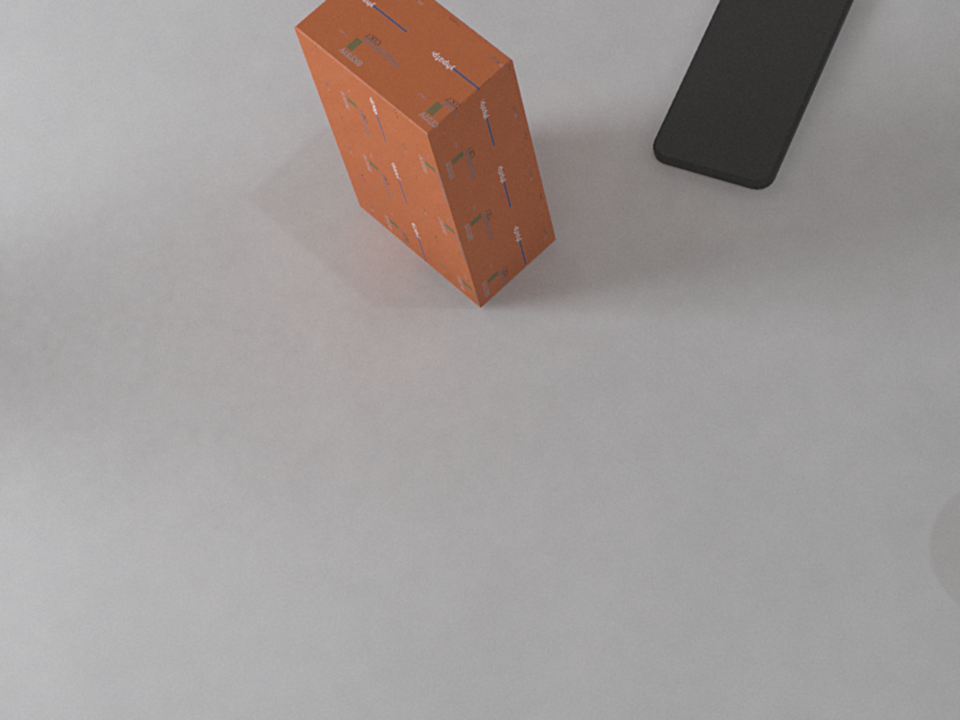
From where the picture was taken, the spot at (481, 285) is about 4.6 ft away.
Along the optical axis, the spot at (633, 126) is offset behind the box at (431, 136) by 0.7 ft.
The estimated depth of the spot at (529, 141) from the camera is 4.4 ft.
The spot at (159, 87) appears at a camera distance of 5.0 ft.
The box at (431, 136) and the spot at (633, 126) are 0.8 ft apart.
